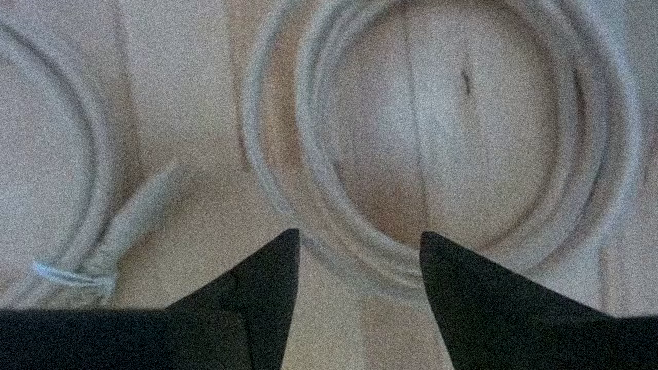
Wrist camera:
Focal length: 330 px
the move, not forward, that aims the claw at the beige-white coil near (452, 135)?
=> 1.7in right, then 1.0in up
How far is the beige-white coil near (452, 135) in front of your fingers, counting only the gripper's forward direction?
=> 2.0in
